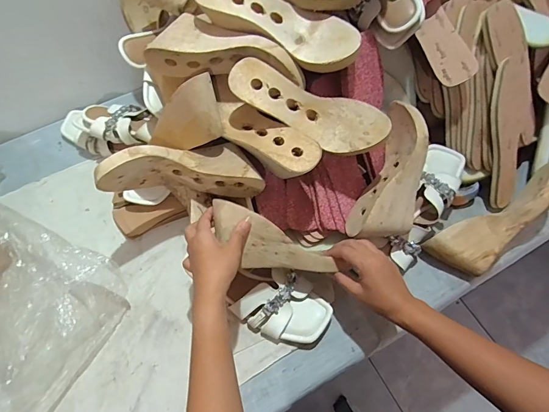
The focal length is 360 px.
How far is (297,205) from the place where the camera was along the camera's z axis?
571 millimetres

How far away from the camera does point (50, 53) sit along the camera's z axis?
0.651 m

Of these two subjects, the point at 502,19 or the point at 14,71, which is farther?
the point at 14,71

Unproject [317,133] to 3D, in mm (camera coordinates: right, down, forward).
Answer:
(62, -105, 512)

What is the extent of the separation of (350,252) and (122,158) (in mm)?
320

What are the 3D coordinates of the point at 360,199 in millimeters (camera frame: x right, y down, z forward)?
(133, -10, 550)

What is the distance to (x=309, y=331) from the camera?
51.2cm

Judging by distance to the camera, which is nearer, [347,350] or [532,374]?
[532,374]

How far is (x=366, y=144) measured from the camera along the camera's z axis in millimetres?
486

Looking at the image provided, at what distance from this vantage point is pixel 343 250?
473 mm

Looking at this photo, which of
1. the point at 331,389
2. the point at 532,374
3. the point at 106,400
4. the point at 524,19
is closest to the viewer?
the point at 532,374

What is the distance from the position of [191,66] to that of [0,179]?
0.456 meters

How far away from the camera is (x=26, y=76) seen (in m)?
0.654

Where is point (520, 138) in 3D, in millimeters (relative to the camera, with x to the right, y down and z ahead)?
(406, -112, 587)

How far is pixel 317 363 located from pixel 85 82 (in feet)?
2.224

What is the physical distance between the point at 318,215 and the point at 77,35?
54.7cm

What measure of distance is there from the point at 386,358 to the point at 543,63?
3.219 ft

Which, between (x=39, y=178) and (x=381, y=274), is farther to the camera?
(x=39, y=178)

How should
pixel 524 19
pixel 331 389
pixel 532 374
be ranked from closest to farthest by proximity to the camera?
pixel 532 374 < pixel 524 19 < pixel 331 389

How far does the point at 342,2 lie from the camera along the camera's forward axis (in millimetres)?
489

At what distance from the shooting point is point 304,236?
1.889ft

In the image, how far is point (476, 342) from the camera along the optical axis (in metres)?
0.389

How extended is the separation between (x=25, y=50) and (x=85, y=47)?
0.097 meters
